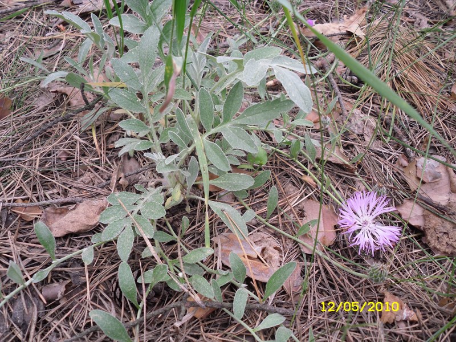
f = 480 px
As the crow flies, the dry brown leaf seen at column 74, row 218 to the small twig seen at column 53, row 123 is ten centimetres.
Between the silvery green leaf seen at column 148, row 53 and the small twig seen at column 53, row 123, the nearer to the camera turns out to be the silvery green leaf.
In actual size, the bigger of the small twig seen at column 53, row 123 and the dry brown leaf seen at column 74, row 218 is the small twig.
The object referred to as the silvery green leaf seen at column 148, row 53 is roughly five centimetres long.
